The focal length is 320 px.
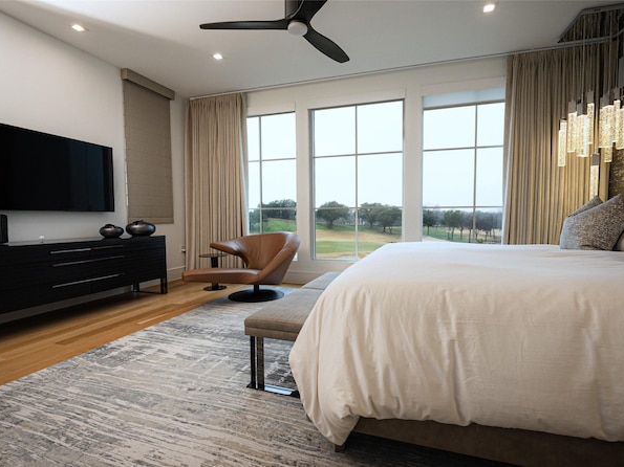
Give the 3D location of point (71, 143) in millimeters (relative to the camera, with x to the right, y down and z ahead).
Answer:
(-2597, -971, 3470)

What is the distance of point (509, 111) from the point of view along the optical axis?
12.4ft

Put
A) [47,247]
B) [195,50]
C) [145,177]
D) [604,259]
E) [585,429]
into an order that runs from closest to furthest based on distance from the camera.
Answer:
[585,429], [604,259], [47,247], [195,50], [145,177]

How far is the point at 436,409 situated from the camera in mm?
1098

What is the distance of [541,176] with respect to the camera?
3.68 meters

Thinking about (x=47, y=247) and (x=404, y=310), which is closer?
(x=404, y=310)

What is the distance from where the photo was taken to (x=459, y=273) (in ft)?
4.24

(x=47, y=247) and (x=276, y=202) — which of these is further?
(x=276, y=202)

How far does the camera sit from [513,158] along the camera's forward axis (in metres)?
3.78

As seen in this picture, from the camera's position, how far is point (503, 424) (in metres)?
1.06

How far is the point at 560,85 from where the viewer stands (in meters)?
3.58

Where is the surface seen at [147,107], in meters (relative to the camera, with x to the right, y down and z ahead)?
(-2.34, -1.80, 4.55)

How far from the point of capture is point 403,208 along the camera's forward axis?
4345mm

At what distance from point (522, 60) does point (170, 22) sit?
3.89 m

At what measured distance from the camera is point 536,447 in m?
1.08

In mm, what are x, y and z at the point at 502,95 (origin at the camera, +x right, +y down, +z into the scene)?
(2400, -1734, 3968)

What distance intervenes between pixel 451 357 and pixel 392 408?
0.94 ft

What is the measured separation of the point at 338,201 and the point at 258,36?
2745mm

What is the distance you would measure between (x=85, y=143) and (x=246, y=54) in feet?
6.91

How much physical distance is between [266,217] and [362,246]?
1.63 m

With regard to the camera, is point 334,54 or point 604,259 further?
point 334,54

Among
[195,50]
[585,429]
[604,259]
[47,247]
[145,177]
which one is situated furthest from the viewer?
[145,177]

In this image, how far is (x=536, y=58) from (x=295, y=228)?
3.74m
